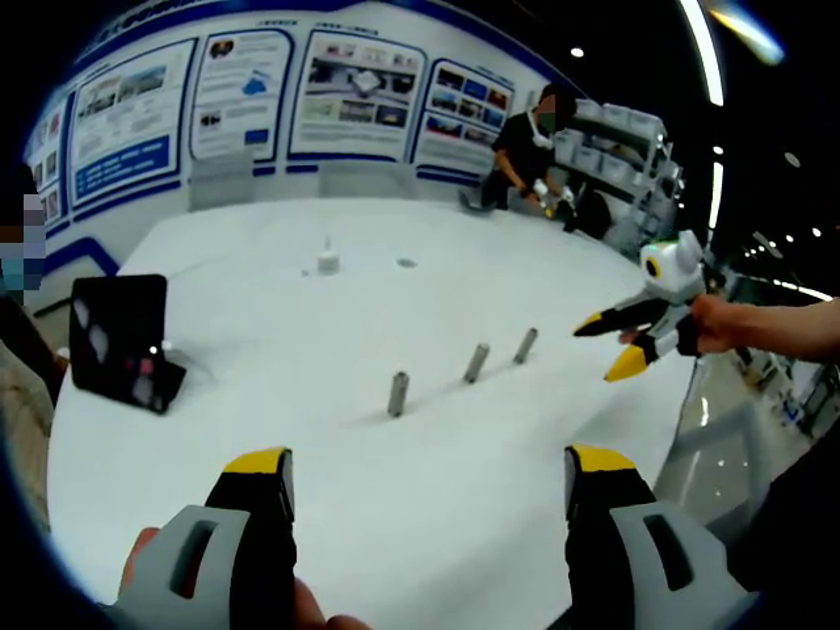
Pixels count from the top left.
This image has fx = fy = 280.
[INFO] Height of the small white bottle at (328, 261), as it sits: 4 cm
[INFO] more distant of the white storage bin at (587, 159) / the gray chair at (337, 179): The white storage bin
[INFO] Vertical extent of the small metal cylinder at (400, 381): 6 cm
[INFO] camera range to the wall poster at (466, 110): 194 cm
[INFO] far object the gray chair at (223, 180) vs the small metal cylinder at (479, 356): The gray chair
